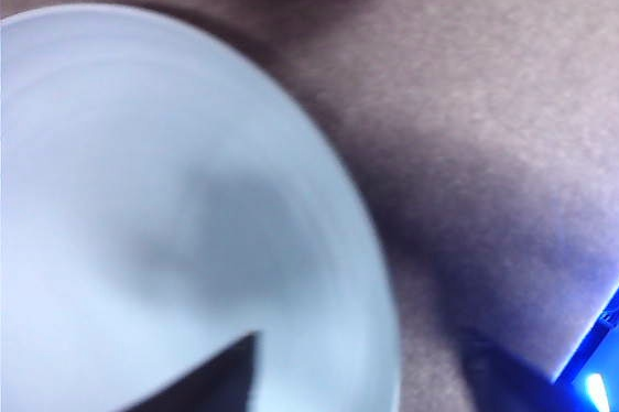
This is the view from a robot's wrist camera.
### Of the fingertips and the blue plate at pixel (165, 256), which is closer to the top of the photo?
The blue plate at pixel (165, 256).

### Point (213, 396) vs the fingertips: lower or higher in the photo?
Lower.

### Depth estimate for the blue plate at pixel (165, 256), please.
About 16.9 centimetres.

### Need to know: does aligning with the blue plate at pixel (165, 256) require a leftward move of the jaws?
Yes.

